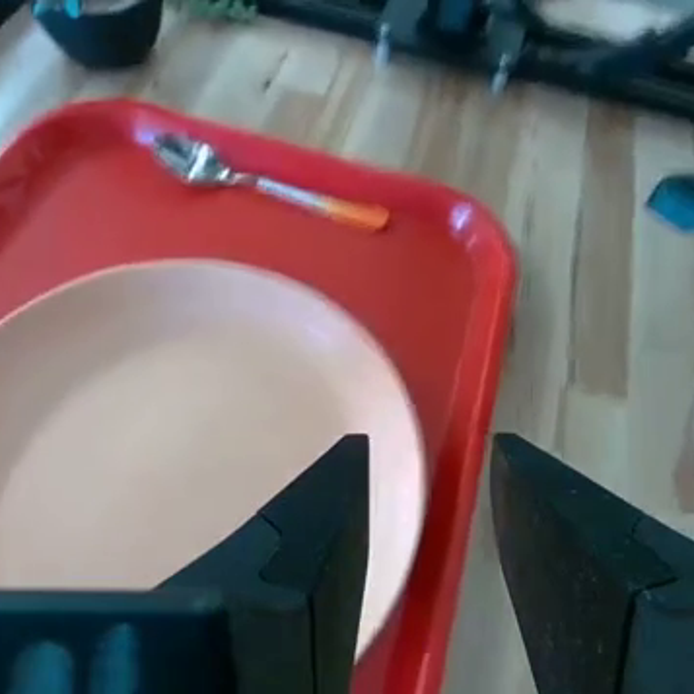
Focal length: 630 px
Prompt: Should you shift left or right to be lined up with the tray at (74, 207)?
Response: For the tray at (74, 207), it's left.

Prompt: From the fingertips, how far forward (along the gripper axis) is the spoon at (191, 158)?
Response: Roughly 376 mm ahead of the tips.

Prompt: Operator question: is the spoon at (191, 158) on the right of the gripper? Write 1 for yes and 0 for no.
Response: 0

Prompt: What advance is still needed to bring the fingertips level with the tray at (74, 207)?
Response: Around 344 mm forward.

